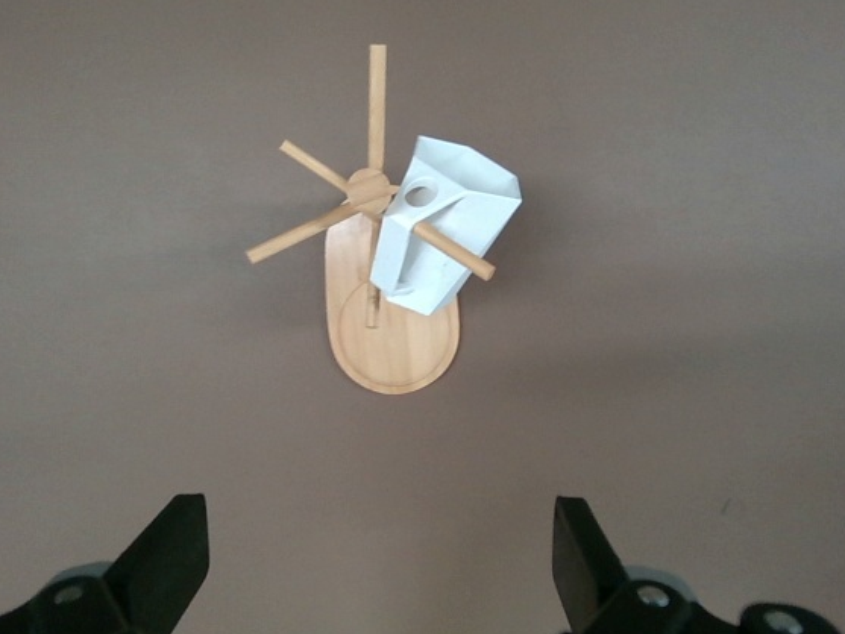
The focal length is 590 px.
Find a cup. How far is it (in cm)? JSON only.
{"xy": [446, 229], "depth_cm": 37.2}
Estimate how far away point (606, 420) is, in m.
0.646
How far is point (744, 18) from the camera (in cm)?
60.5
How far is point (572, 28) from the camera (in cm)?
60.3
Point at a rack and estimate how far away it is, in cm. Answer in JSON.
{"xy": [390, 354], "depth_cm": 62.4}
